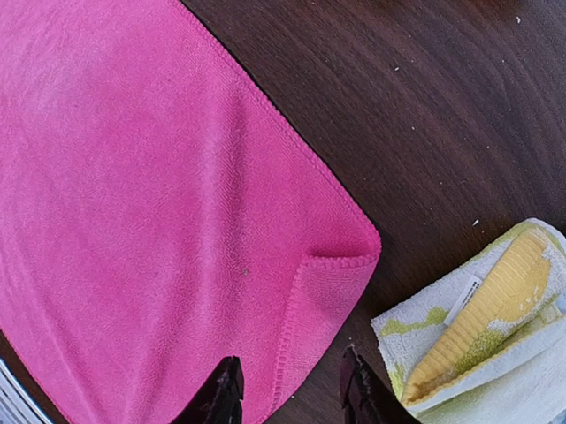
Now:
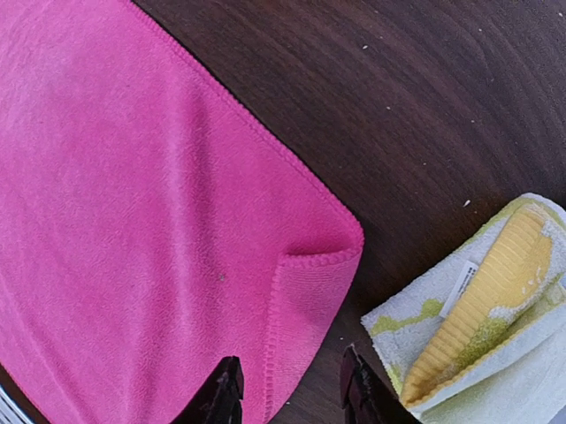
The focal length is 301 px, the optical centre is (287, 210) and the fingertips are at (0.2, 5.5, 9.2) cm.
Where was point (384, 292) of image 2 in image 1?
[394, 298]
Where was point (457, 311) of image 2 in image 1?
[460, 320]
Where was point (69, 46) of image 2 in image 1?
[110, 34]
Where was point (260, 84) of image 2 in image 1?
[297, 94]
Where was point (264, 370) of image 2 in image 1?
[276, 362]
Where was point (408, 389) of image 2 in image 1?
[409, 388]
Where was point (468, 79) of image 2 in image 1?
[487, 107]
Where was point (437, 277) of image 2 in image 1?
[443, 288]
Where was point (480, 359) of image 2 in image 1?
[477, 365]
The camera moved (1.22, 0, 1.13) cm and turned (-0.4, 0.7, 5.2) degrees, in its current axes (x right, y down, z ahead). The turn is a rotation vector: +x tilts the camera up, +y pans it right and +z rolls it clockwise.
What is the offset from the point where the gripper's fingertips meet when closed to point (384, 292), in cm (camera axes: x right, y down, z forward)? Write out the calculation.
Same point in image 1: (394, 298)
Lens distortion: too large to triangulate
Depth by eye ≈ 15.6 cm
Right of the camera ≈ 5.4 cm
Down from the camera ≈ 4.5 cm
Offset = (right, down, depth) − fingertips = (5.4, 4.5, 15.6) − (0.2, 5.5, 9.2) = (5.2, -1.0, 6.4) cm
If I closed now, would that point be between the fingertips? no
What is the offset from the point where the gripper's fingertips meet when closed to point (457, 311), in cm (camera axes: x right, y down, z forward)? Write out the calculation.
Same point in image 1: (460, 320)
Lens distortion: too large to triangulate
Depth by eye ≈ 11.9 cm
Right of the camera ≈ 7.9 cm
Down from the camera ≈ 4.7 cm
Offset = (right, down, depth) − fingertips = (7.9, 4.7, 11.9) − (0.2, 5.5, 9.2) = (7.7, -0.8, 2.7) cm
If I closed now, would that point be between the fingertips? no
